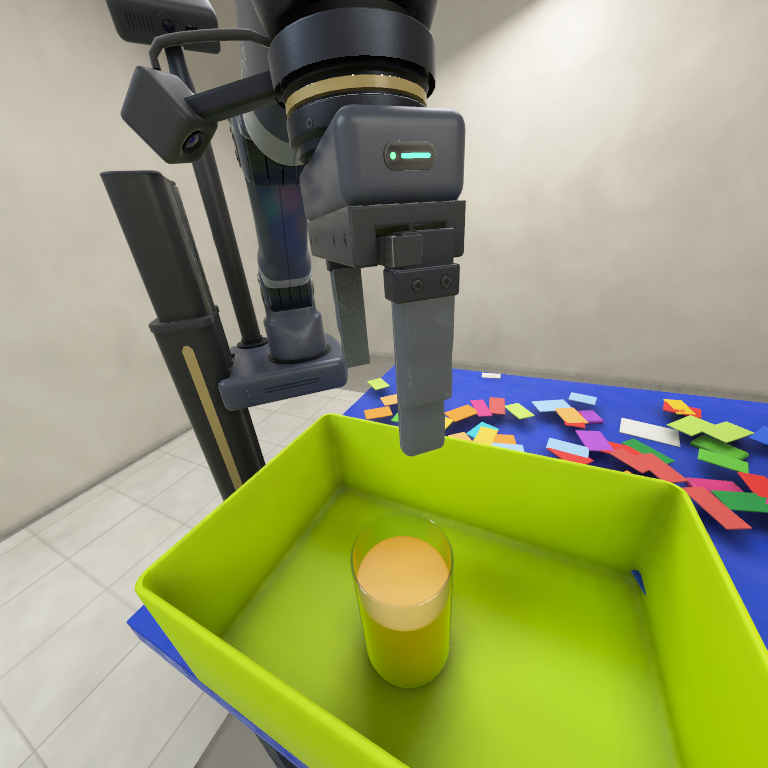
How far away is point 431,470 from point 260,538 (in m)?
0.230

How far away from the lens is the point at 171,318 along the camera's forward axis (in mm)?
628

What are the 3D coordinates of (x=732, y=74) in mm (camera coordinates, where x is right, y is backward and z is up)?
(1688, -1495, 1499)

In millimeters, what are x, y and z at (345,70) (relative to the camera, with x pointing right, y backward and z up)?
(-14, -111, 112)

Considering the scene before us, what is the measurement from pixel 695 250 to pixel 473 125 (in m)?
1.541

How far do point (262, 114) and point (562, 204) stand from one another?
2323mm

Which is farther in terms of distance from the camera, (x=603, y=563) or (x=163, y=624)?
(x=603, y=563)

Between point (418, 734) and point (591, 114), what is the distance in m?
2.620

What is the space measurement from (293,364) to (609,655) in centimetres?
69.3

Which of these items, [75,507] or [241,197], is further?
[241,197]

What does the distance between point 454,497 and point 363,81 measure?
42.6 cm

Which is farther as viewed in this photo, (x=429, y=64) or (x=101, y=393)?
(x=101, y=393)

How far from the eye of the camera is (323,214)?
149 mm

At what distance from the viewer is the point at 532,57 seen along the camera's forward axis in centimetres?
175.2

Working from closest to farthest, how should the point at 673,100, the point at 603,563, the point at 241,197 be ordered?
the point at 603,563, the point at 673,100, the point at 241,197

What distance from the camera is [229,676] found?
22.5cm

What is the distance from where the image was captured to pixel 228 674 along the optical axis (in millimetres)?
223

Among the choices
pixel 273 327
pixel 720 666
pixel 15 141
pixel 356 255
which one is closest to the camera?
pixel 356 255

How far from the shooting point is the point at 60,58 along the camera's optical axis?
4.478ft

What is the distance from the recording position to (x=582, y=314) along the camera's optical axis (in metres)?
2.186

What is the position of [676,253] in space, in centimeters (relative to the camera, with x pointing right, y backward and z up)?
(175.1, -184.7, 78.1)

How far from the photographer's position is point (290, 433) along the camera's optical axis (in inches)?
76.93

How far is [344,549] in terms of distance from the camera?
0.421 meters
